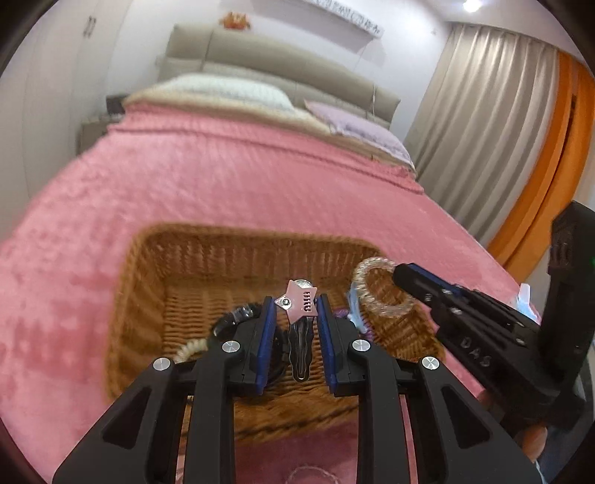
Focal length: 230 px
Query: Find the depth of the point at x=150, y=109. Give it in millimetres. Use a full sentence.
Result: The estimated depth of the point at x=150, y=109 from the camera is 677 mm.
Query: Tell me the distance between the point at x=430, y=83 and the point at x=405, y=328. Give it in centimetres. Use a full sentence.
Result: The segment joining the point at x=430, y=83 and the point at x=405, y=328 has a length of 264.6 cm.
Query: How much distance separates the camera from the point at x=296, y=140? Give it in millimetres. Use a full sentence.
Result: The camera sees the point at x=296, y=140 at a depth of 948 mm.
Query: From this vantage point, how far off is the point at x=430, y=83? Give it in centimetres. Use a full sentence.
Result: The point at x=430, y=83 is at a depth of 165.5 cm.
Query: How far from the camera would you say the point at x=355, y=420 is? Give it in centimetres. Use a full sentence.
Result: From where the picture was taken, the point at x=355, y=420 is about 16.4 cm away.
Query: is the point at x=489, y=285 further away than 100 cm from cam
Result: no
